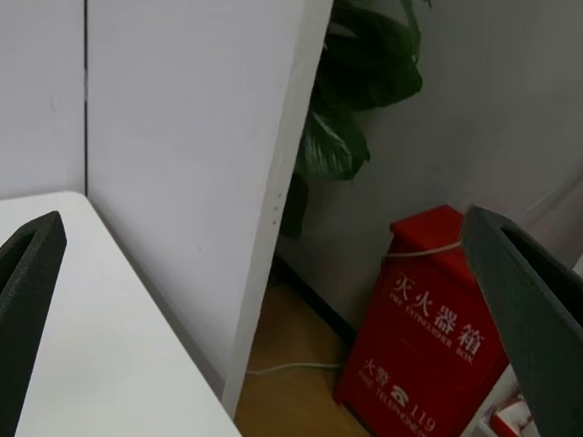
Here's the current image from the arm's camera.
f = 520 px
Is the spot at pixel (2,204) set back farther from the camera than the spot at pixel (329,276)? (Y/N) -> N
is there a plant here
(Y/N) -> Y
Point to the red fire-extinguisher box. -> (426,353)
